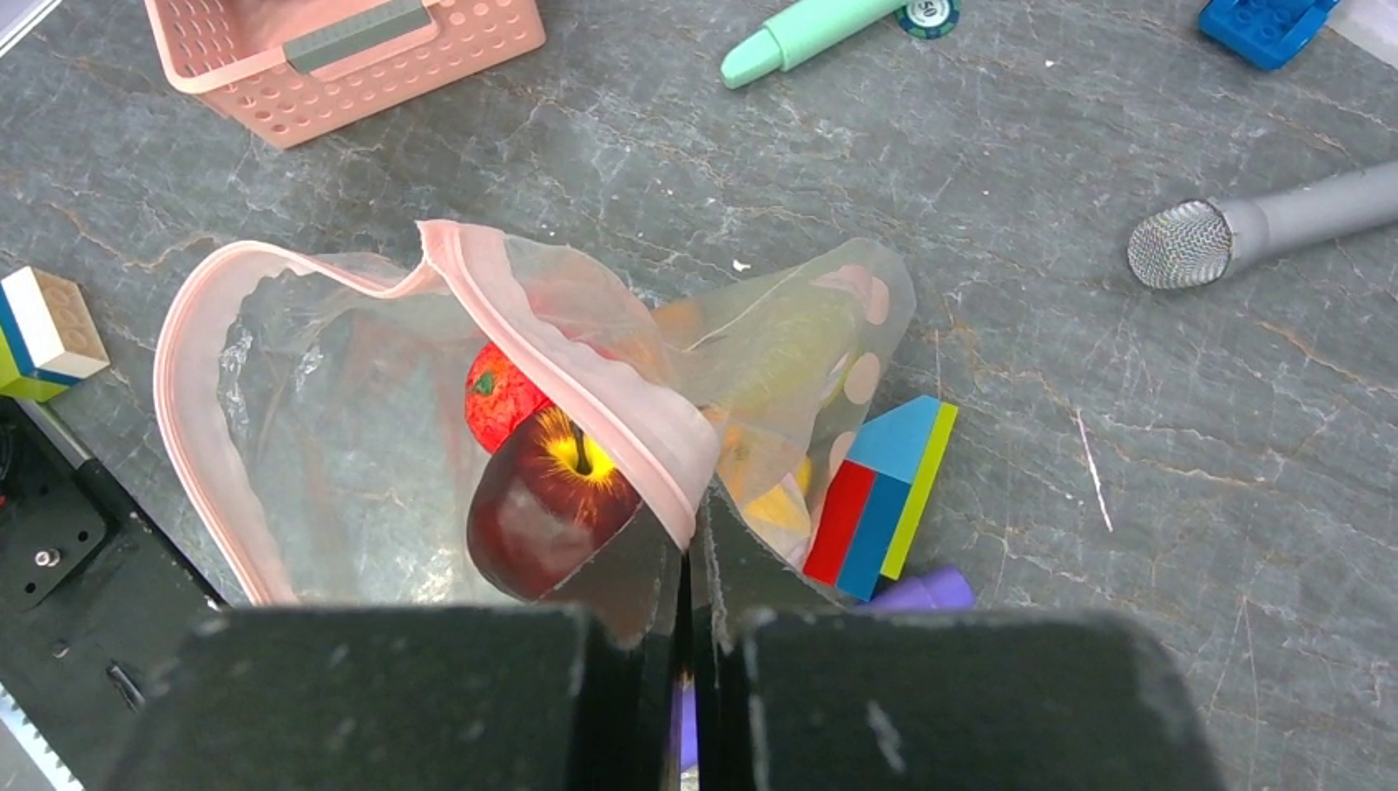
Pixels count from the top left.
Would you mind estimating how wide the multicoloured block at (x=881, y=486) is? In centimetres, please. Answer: 4.8 centimetres
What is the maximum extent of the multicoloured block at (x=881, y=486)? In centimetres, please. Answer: 10.6 centimetres
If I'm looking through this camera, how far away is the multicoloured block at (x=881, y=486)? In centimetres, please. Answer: 36.7 centimetres
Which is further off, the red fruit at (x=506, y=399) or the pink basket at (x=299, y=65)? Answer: the pink basket
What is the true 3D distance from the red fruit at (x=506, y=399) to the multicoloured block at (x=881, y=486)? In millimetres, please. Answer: 197 millimetres
